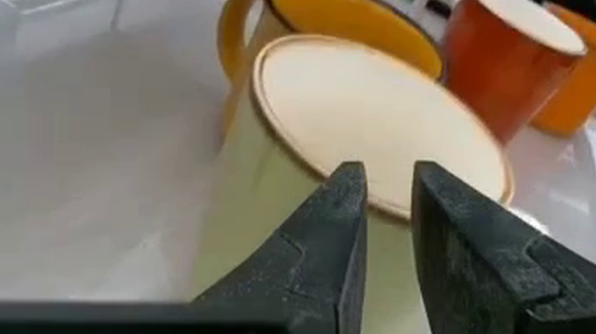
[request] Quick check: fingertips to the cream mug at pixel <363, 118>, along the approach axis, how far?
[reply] 0.077 meters
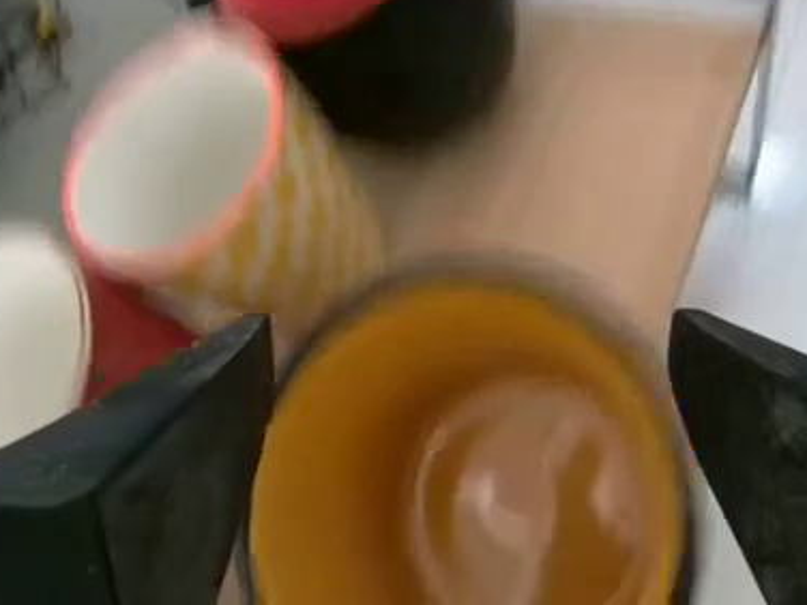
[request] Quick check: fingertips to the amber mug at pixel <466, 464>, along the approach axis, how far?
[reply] 0.103 meters
